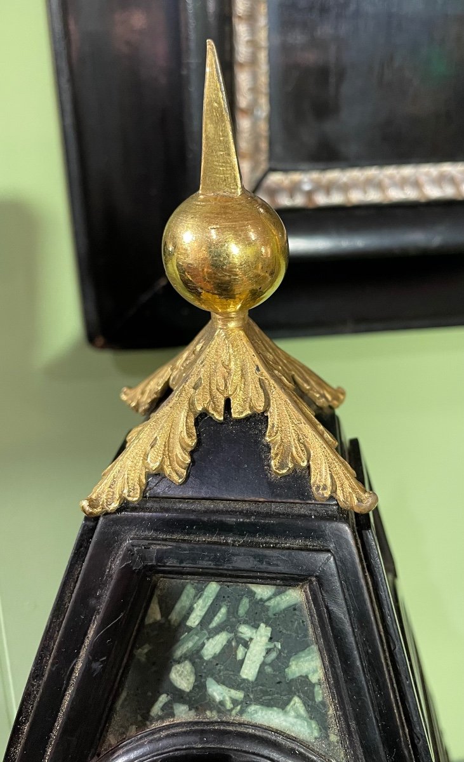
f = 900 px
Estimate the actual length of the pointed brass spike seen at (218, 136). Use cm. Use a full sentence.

The estimated length of the pointed brass spike seen at (218, 136) is 3.8 centimeters.

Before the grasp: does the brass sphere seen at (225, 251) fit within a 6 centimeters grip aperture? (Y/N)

Y

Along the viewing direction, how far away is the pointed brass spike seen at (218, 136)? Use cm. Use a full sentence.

The pointed brass spike seen at (218, 136) appears at a camera distance of 22.1 centimeters.

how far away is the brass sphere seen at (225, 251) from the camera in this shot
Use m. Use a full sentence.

Seen from the camera, the brass sphere seen at (225, 251) lies at a depth of 0.222 meters.

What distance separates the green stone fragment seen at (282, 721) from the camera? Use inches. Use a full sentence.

The distance between the lens and the green stone fragment seen at (282, 721) is 9.4 inches.

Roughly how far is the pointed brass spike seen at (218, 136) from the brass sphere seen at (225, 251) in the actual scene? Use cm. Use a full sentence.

In the real scene, the pointed brass spike seen at (218, 136) and the brass sphere seen at (225, 251) are separated by 2.8 centimeters, point to point.

